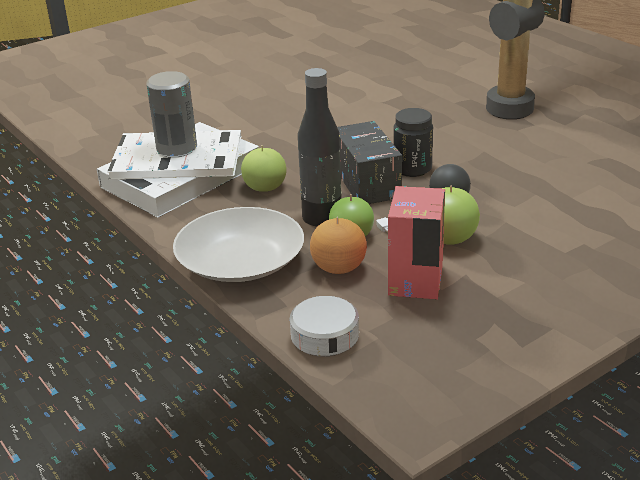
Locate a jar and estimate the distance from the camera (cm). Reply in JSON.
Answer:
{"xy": [414, 140], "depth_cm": 146.2}

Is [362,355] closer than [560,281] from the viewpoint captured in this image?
Yes

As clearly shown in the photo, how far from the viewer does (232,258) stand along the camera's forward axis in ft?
4.324

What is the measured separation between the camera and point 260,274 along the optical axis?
1.232 metres

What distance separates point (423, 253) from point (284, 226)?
0.244 metres

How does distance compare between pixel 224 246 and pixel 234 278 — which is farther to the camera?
pixel 224 246

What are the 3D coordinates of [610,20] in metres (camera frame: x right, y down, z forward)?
(0.795, -0.601, 2.567)

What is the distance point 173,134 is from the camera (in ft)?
4.794

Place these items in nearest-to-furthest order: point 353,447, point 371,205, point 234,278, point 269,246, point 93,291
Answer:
point 234,278 → point 269,246 → point 371,205 → point 353,447 → point 93,291

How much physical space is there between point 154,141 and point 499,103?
1.983 feet

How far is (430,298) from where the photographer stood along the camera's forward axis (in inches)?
48.21

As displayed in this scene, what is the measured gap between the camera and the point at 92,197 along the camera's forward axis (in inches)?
59.24

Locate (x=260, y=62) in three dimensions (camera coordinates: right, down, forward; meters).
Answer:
(-0.123, -0.367, 1.940)

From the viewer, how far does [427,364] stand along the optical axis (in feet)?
3.662

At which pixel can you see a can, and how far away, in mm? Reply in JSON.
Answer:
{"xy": [172, 114], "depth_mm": 1443}

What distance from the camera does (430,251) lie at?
118.5 centimetres

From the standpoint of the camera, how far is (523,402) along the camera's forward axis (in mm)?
1055

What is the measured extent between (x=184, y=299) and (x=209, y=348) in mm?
250

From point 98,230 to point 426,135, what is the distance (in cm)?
187.3
